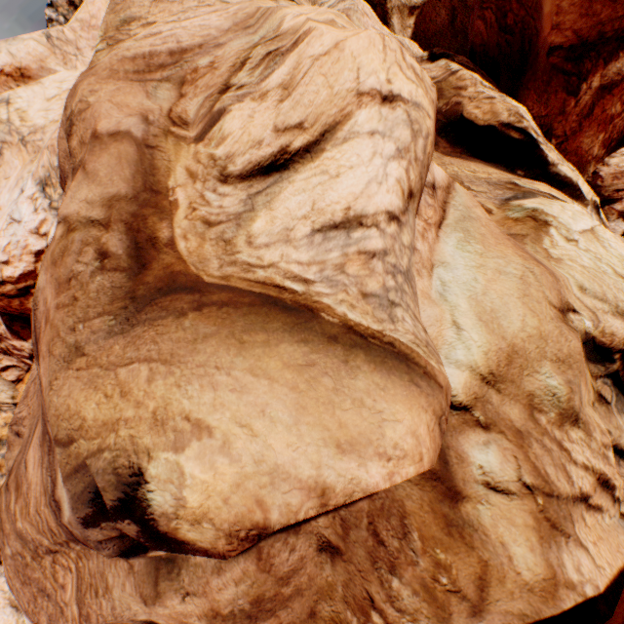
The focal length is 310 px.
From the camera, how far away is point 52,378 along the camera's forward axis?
4.86m

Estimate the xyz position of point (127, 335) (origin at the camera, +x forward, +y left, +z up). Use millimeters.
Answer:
(4762, 2820, -365)

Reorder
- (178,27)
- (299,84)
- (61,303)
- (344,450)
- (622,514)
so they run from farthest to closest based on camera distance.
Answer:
(178,27)
(622,514)
(61,303)
(299,84)
(344,450)

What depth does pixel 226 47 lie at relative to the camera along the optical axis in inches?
258

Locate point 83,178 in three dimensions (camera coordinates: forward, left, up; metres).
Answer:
(5.91, 4.33, 2.52)

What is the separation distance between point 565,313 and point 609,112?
397 inches

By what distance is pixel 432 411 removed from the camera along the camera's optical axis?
3592mm

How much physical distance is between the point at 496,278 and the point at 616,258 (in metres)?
3.45

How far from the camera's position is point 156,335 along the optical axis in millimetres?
4293

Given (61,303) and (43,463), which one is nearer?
(61,303)

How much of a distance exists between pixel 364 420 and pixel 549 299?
13.4ft

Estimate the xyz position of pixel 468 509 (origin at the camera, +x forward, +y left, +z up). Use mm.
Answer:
(4840, -2427, -3063)

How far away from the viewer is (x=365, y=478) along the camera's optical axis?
330 cm

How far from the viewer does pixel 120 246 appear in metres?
5.34

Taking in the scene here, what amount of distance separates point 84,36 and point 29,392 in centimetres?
3556

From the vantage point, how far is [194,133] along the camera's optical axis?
6.38 metres

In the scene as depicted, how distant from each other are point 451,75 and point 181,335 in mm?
13302

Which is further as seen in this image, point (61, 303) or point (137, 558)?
point (137, 558)

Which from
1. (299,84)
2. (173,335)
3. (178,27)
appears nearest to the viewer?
(173,335)

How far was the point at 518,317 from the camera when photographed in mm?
4988

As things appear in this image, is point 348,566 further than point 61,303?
No

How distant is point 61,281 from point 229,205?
3.56 m

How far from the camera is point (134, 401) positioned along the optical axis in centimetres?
386
